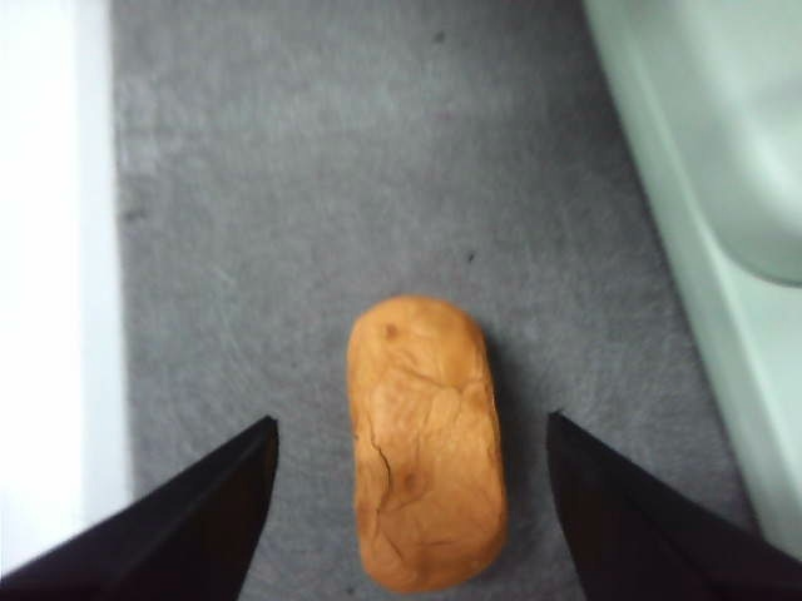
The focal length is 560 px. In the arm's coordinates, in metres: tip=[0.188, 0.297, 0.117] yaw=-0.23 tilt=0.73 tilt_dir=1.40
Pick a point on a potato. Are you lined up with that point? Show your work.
Potato: at (430, 497)
Spot straight below the gripper: (421, 452)
Gap right in the picture ≈ 0.003 m
Gap up in the picture ≈ -0.012 m
Picture right, in the arm's axes = (cos(yaw), sin(yaw)) = (cos(-0.23), sin(-0.23)) = (0.974, -0.228)
Picture up, in the arm's axes = (-sin(yaw), cos(yaw)) = (0.228, 0.974)
Move = gap right * picture right + gap up * picture up = 0.003 * (0.974, -0.228) + (-0.012) * (0.228, 0.974) = (0.000, -0.012) m
New position = tip + move = (0.188, 0.297) + (0.000, -0.012) = (0.188, 0.285) m
Distance to move = sqrt(0.000^2 + (-0.012)^2) = 0.012 m
Lined up (within 0.02 m)? 0.012 < 0.02, so yes
